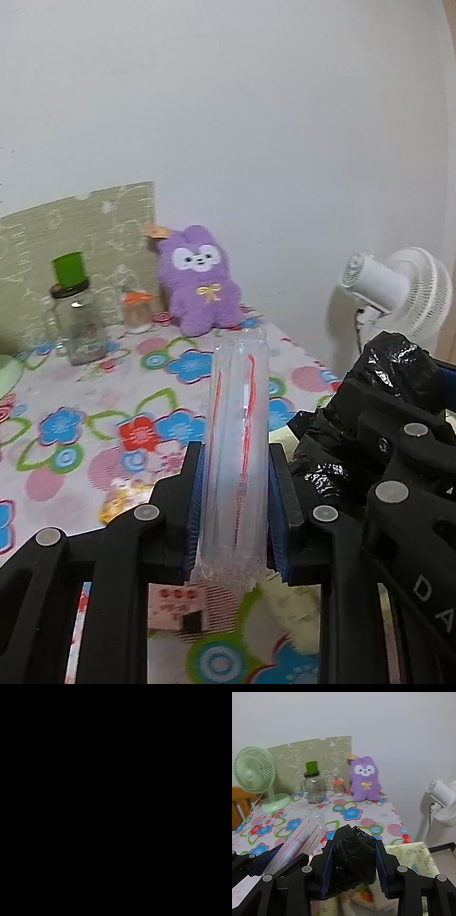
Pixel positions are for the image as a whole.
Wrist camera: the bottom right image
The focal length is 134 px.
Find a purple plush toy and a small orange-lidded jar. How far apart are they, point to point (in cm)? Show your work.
Purple plush toy: pixel (365, 779), depth ≈ 57.0 cm
Small orange-lidded jar: pixel (338, 785), depth ≈ 60.8 cm
Offset across the image ≈ 12.3 cm
Depth offset = 60.8 - 57.0 = 3.8 cm
Distance = sqrt(offset across the image^2 + depth offset^2) = sqrt(12.3^2 + 3.8^2) = 12.9 cm
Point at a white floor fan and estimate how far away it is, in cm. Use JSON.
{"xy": [450, 800], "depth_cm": 56.5}
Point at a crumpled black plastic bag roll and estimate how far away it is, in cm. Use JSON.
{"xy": [355, 854], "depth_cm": 10.0}
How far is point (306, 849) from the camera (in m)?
0.14
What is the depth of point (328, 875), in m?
0.09
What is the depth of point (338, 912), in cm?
19.7
